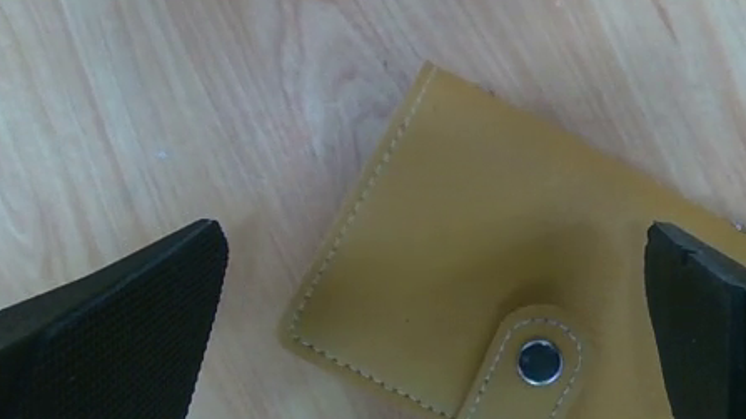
[request] Determine whether the soft mustard-yellow leather card holder seen at (x=471, y=299) is within 0.04 metres of the end-effector fingertips. Reply YES or NO.
[reply] YES
